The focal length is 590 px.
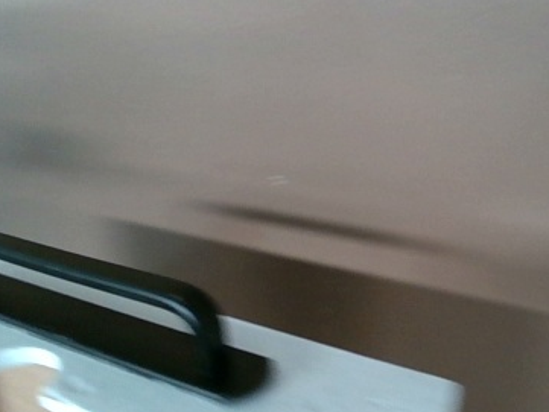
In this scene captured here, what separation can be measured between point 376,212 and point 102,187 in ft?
0.75

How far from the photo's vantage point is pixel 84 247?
499 millimetres

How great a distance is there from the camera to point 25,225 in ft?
1.76

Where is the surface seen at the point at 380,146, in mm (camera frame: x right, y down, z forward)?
(58, -32, 320)

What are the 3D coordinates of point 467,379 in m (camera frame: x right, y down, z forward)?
(0.114, 0.103, 0.339)

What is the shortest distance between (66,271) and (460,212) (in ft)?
0.64

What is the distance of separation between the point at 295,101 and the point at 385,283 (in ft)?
0.39

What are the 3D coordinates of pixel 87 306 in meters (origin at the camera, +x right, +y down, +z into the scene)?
(-0.084, 0.046, 0.271)

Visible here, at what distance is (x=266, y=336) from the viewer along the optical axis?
250 millimetres

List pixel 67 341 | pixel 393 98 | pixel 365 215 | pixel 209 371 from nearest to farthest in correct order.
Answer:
pixel 209 371 → pixel 67 341 → pixel 393 98 → pixel 365 215

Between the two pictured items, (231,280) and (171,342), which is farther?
(231,280)

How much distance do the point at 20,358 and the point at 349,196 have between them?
7.40 inches

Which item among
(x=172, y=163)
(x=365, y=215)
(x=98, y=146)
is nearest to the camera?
(x=365, y=215)

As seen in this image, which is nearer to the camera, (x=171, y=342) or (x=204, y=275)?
(x=171, y=342)

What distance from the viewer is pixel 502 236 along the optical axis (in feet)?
0.98

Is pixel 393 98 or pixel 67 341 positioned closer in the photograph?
pixel 67 341

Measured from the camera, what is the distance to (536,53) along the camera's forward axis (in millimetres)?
262

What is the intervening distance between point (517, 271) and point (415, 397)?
0.12 meters

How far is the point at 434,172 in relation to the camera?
0.31 meters

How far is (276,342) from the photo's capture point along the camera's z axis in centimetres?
24.7

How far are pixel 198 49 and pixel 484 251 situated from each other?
208 millimetres

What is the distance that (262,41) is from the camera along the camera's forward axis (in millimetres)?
340

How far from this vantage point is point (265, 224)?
383mm
